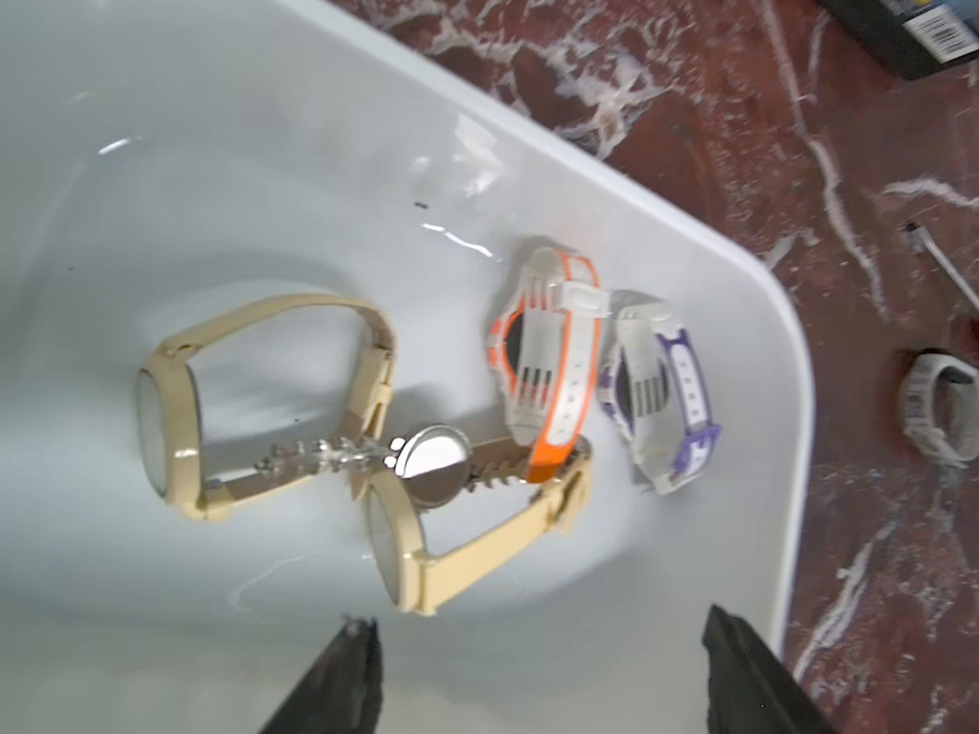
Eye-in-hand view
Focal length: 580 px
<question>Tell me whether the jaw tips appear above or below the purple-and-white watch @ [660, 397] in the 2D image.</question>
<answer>below</answer>
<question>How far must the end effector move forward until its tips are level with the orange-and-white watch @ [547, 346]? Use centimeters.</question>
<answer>10</answer>
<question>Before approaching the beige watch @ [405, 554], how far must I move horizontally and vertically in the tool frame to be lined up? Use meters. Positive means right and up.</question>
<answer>[-0.04, -0.03]</answer>
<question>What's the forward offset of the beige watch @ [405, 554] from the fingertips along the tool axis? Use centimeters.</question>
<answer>5</answer>
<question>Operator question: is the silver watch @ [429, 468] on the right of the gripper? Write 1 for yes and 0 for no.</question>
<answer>0</answer>
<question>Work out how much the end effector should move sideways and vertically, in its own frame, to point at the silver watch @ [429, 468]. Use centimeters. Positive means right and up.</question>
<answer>[-4, -4]</answer>
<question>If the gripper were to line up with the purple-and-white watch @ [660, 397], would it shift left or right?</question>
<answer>right</answer>
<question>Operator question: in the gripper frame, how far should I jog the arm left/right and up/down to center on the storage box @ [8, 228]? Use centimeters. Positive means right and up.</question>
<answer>[-13, 4]</answer>
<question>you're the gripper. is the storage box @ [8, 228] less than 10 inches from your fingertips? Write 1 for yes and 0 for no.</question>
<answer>1</answer>
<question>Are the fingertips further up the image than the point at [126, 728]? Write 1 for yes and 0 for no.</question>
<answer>1</answer>
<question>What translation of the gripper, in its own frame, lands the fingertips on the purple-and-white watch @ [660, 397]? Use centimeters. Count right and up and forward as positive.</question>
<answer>[4, -4, 12]</answer>
